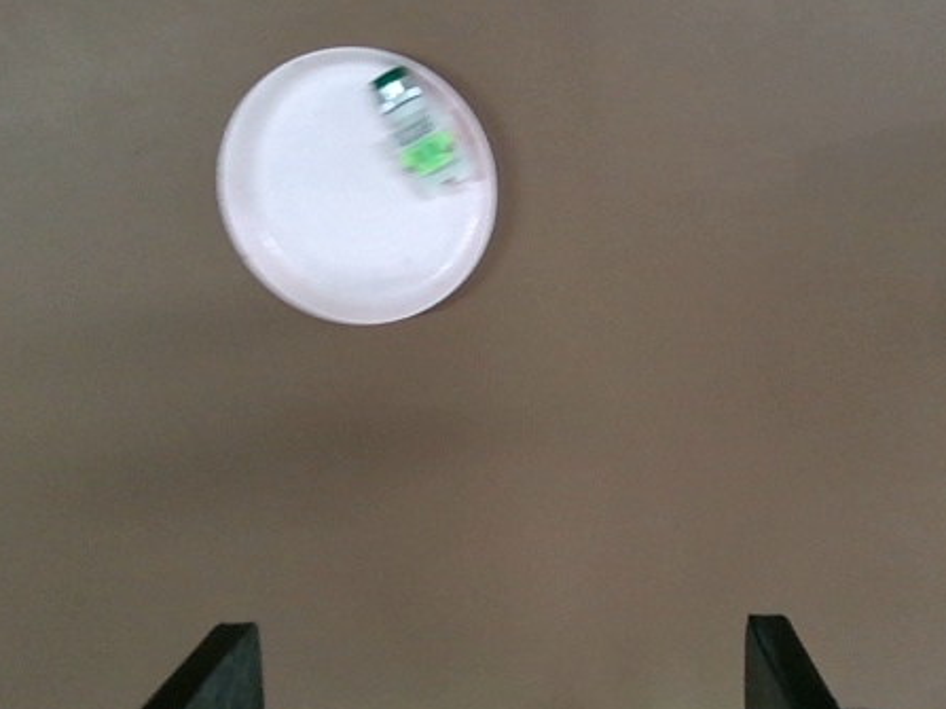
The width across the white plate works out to 0.188 m.
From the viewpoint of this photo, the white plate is 0.572 m away.
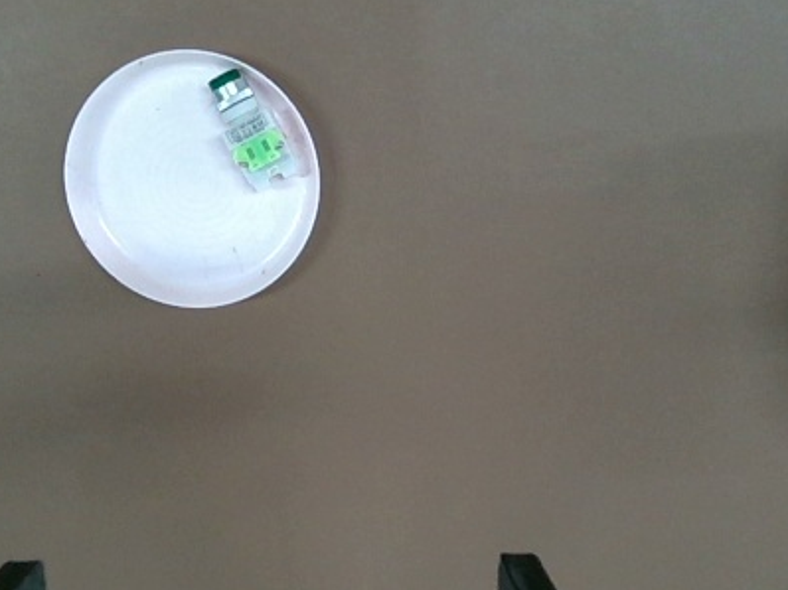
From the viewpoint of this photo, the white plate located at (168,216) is 0.571 m away.
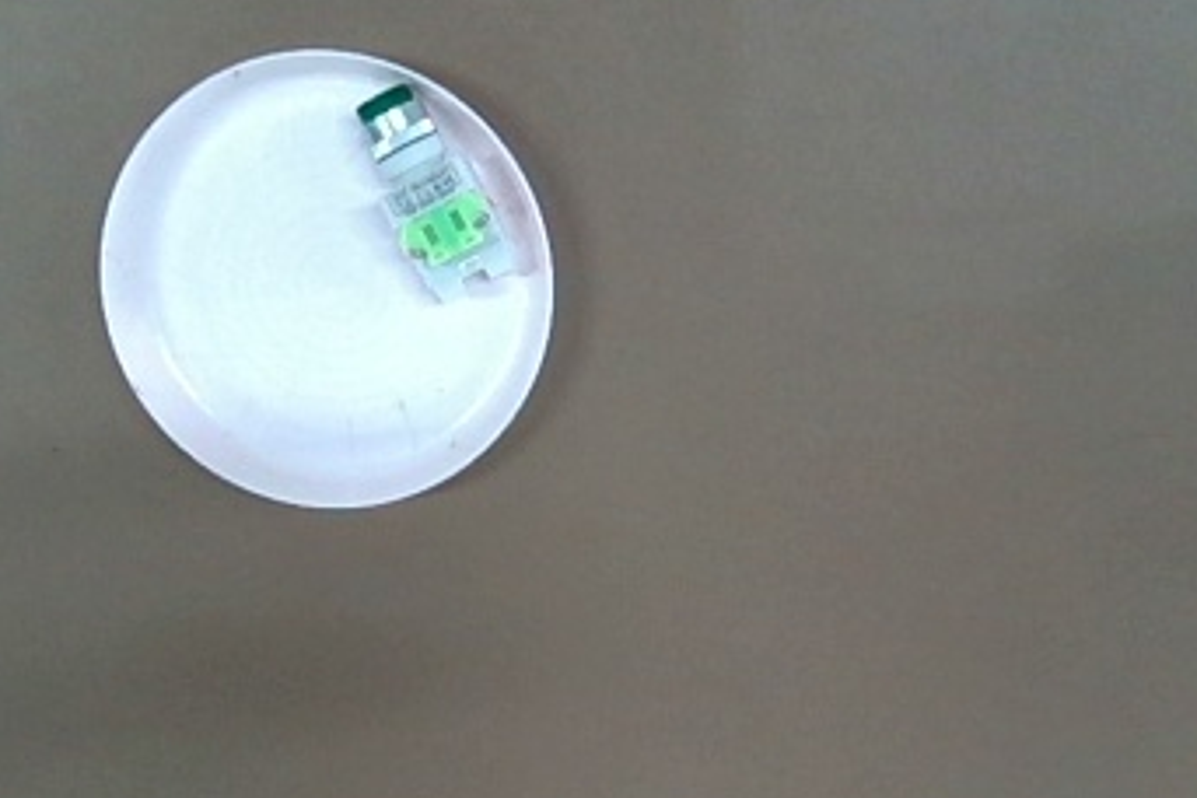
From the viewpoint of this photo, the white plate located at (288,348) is 0.571 m away.
